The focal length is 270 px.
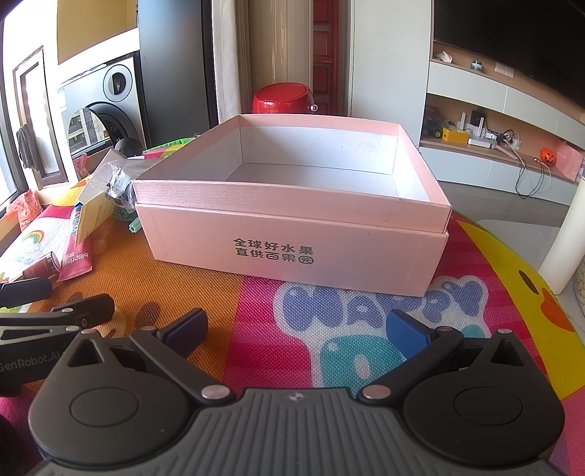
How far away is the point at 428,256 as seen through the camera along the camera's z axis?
0.464 feet

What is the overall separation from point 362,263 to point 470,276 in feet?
0.312

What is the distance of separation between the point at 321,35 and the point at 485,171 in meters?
1.371

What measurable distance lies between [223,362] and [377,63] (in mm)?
1538

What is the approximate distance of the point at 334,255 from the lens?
155 millimetres

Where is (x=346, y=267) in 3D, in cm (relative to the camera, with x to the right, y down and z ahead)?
(3.2, 1.7, 15.8)

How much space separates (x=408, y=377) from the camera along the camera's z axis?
0.194 feet

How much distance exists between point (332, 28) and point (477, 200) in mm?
1391

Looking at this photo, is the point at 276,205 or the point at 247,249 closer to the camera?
the point at 276,205

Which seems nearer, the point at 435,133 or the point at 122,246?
the point at 122,246

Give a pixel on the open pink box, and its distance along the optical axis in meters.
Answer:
[293, 234], 0.152 meters

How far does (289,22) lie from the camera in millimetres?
1008

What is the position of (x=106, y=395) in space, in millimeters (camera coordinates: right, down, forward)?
(-44, 36, 45)

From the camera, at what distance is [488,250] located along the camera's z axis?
199mm

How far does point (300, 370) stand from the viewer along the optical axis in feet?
0.418

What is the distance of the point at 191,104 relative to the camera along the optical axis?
3.305 ft

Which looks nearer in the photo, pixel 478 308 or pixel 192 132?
pixel 478 308

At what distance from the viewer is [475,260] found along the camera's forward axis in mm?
187
